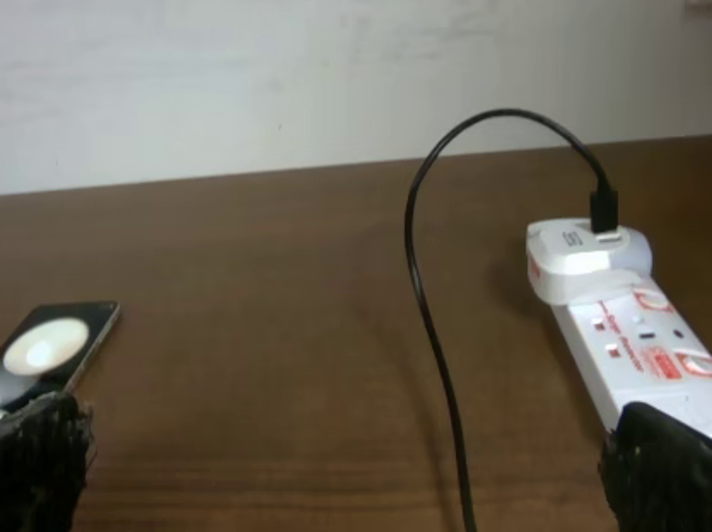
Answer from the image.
[request] Horizontal alignment with the white adapter requires moving which way, left or right?
[reply] right
[request] What's the along-axis gap between the gripper tips and the white adapter, in m?
[reply] Roughly 0.166 metres ahead of the tips.
